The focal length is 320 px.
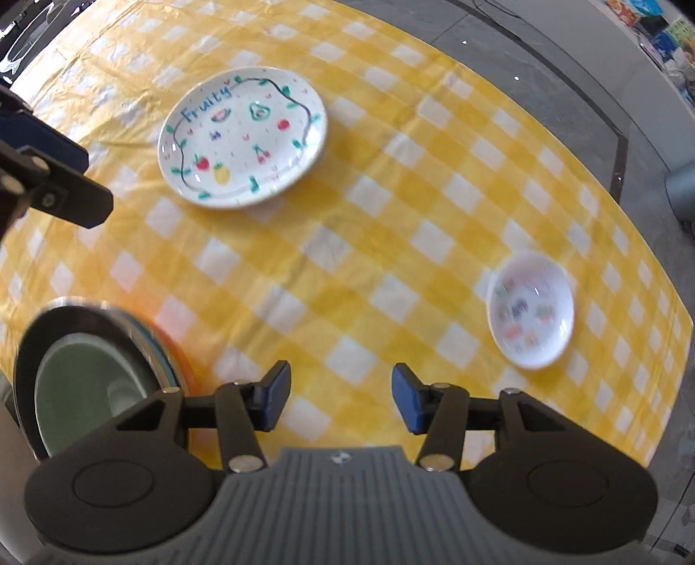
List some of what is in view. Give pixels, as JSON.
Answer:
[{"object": "green bowl", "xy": [87, 378]}]

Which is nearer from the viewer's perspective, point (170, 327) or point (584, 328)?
point (170, 327)

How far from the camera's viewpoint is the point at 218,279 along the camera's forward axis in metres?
0.236

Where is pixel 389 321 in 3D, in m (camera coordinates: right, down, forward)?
(0.035, 0.022, 0.244)

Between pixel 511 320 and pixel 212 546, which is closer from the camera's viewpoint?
pixel 212 546

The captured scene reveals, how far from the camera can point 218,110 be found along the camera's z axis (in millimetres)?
245

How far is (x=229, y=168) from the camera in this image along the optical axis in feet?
0.790

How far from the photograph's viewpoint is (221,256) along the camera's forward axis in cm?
23.8

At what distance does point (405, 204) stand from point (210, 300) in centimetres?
17.1

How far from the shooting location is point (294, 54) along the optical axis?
0.264 metres

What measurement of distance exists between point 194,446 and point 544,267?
333mm

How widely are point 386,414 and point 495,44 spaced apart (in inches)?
47.59

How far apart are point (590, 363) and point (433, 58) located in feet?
1.189

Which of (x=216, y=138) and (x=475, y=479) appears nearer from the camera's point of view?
(x=475, y=479)

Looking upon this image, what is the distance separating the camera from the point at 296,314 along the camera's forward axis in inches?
9.40

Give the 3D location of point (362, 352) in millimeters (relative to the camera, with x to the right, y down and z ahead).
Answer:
(15, 44, 239)

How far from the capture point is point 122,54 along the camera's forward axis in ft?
0.825

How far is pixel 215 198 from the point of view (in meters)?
0.232
